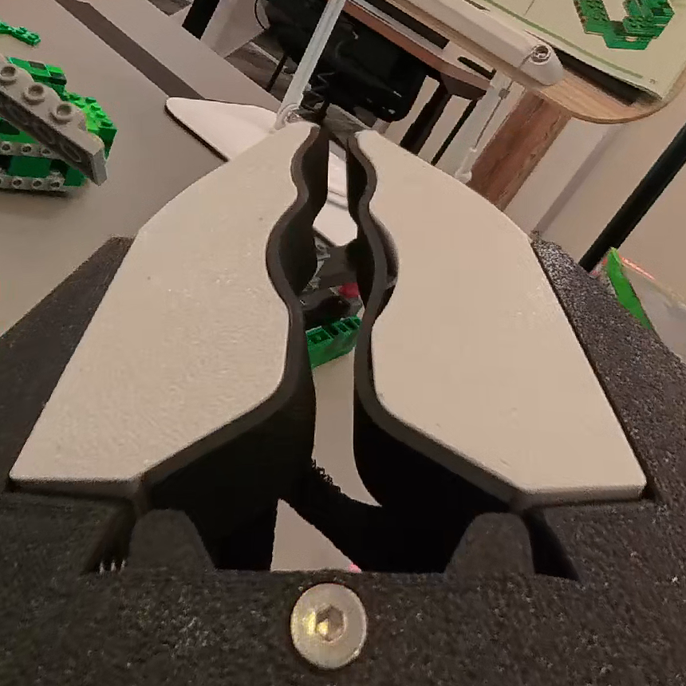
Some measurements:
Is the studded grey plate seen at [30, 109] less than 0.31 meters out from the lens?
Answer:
yes
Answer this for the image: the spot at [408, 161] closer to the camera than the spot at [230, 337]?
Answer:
no
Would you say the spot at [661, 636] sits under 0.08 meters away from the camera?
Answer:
yes
